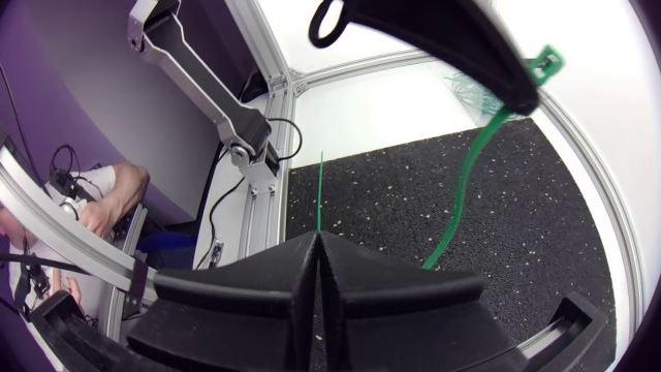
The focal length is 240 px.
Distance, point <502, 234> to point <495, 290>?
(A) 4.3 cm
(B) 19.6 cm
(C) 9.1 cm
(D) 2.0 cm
(C)
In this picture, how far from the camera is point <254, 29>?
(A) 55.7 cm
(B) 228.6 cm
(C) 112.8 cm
(A)
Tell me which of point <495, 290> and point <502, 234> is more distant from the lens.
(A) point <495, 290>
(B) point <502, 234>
(B)
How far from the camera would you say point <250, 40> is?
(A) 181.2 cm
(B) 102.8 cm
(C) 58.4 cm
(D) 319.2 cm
(C)
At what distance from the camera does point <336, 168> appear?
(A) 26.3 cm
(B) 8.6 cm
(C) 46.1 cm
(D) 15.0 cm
(C)
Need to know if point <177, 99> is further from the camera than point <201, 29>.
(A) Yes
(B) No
(B)
